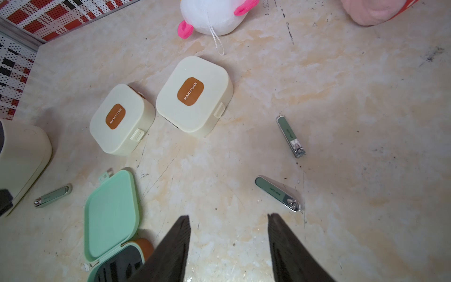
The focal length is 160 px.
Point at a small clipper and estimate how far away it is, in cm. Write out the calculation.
Location: (299, 152)
Edge pixels: (278, 116), (301, 156)
Span in the image = sqrt((301 - 278)^2 + (156 - 116)^2) = 46 px
Actual span: about 5.8 cm
Distance = focal length * actual span / span in the image = 160 * 5.8 / 46 = 20.2 cm
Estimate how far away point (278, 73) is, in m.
0.24
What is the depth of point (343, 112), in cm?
20.0
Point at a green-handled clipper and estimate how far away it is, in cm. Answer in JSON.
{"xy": [276, 189], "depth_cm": 19.6}
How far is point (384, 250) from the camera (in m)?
0.15
